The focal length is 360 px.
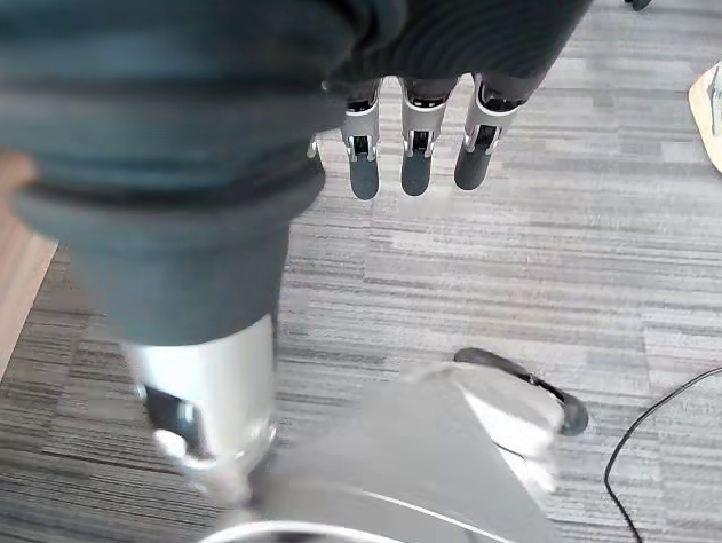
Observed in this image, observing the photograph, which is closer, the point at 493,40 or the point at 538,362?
the point at 493,40

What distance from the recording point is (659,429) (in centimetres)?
48.1

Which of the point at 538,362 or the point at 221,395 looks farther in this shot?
the point at 538,362

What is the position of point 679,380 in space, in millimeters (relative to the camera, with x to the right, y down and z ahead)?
(432, 149, 498)

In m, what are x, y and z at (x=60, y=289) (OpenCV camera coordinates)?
(-0.497, 0.029, 0.573)

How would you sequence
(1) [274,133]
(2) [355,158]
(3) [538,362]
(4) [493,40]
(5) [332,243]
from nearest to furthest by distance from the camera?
(1) [274,133], (4) [493,40], (2) [355,158], (3) [538,362], (5) [332,243]

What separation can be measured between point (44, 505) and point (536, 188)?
86.2 cm

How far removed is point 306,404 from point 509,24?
0.484 m

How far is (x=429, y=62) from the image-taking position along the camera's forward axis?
7.5 centimetres

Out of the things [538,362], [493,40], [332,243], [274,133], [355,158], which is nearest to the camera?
[274,133]

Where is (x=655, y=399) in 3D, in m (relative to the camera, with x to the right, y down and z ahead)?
(0.395, 0.172, 0.491)

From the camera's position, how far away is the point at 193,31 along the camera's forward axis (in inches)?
1.50

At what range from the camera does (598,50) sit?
2.310ft

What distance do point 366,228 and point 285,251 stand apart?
535 millimetres

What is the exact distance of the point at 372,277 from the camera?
0.561 meters

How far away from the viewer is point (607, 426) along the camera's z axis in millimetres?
480

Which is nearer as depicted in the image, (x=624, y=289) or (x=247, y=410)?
(x=247, y=410)

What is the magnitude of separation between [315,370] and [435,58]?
476mm

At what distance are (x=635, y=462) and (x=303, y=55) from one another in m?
0.626

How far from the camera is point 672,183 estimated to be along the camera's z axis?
0.601 m

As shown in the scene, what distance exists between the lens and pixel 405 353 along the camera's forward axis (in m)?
0.513

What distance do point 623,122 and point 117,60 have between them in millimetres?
805

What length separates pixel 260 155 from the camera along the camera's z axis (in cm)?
5.0
